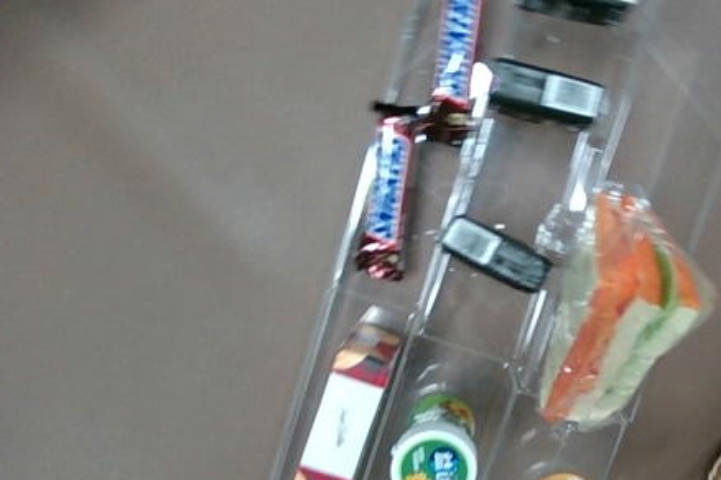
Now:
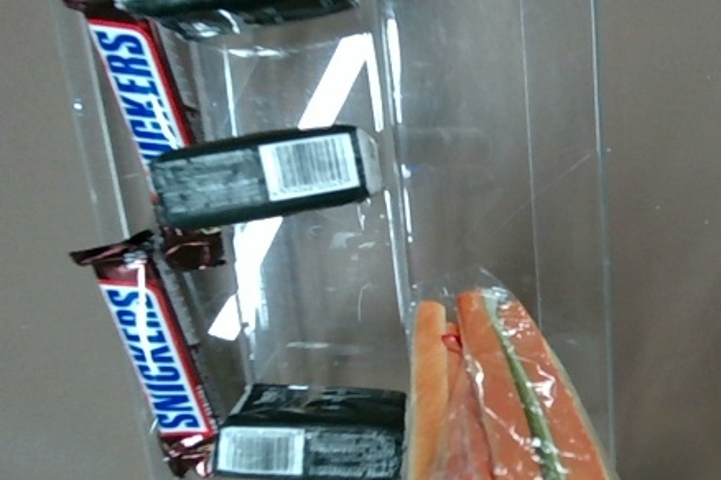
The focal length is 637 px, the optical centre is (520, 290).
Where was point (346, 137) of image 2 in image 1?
[596, 88]
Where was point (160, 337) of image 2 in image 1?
[398, 173]
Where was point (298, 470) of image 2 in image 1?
[485, 261]
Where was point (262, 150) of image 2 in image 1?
[551, 78]
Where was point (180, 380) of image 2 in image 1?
[395, 204]
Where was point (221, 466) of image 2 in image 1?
[446, 240]
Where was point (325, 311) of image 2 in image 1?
[490, 207]
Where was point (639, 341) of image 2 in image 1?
hidden
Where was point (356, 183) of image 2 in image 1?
[588, 114]
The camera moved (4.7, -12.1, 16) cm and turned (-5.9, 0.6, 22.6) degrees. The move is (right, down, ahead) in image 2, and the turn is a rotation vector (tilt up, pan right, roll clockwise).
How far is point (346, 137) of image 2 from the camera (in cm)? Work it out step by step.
Same point in image 1: (596, 88)
Lens distortion: small
With the camera's turn undone = (596, 88) rotated by (5.9, -0.6, -22.6) degrees = (492, 2)
Disparity in x = 492 - 346 = 146 px
Pixels from centre = 492 - 520 = -28 px
Depth = (focal length · move right - pixels from centre · move ahead) / disparity = (637 · 4.7 - (-28) · 16) / 146 = (2993.9 - (-448)) / 146 = 3441.9 / 146 = 23.6 cm
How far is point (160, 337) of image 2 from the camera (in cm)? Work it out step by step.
Same point in image 1: (398, 173)
Lens distortion: small
With the camera's turn undone = (398, 173) rotated by (5.9, -0.6, -22.6) degrees = (339, 164)
Disparity in x = 339 - 160 = 179 px
Pixels from centre = 339 - 520 = -181 px
Depth = (focal length · move right - pixels from centre · move ahead) / disparity = (637 · 4.7 - (-181) · 16) / 179 = (2993.9 - (-2896)) / 179 = 5889.9 / 179 = 32.9 cm
